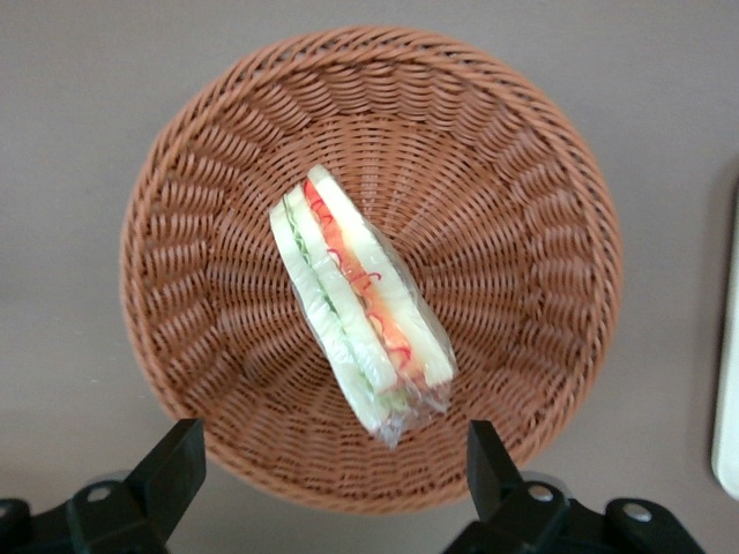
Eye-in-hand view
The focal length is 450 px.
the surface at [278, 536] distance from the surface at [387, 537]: 8.8 cm
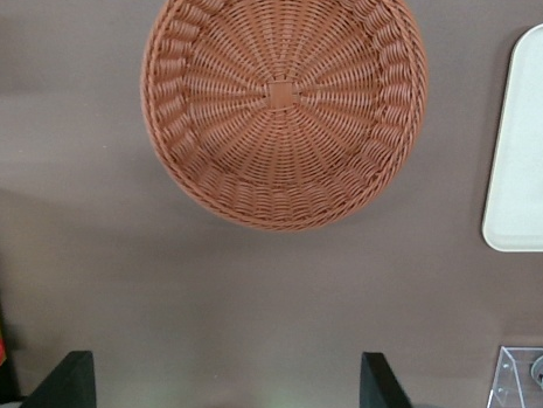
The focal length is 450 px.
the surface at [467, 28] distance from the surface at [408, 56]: 9.8 cm
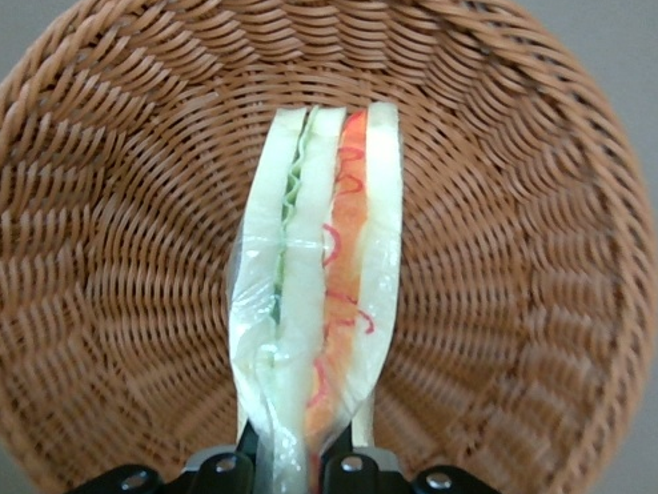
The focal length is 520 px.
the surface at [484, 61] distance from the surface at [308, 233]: 10.5 cm
